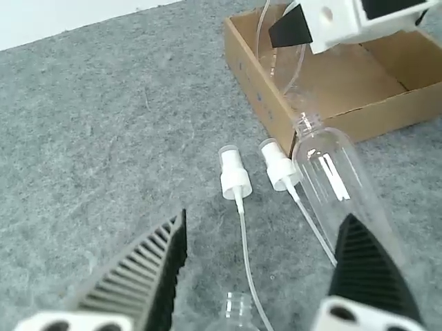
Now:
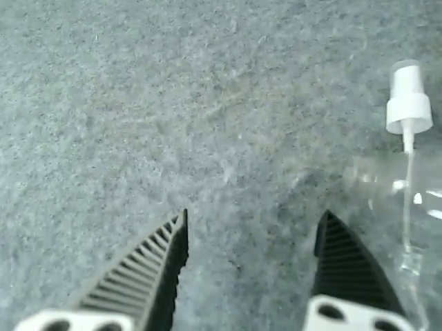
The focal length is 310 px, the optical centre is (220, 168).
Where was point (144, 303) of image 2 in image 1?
on the gripper
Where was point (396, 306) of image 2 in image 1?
on the gripper
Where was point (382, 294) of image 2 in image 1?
on the gripper
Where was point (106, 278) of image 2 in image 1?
on the gripper
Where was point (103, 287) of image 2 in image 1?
on the gripper
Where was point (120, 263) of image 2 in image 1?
on the gripper
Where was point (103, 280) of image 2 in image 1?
on the gripper
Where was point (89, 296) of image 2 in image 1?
on the gripper
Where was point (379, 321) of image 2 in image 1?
on the gripper
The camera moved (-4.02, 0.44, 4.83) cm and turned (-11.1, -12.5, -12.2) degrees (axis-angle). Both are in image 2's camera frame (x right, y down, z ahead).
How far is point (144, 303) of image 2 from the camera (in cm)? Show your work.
Same point in image 1: it moves with the camera, so can't triangulate
Estimated depth: about 8.1 cm
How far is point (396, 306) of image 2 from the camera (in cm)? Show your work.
Same point in image 1: it moves with the camera, so can't triangulate
Estimated depth: about 7.7 cm
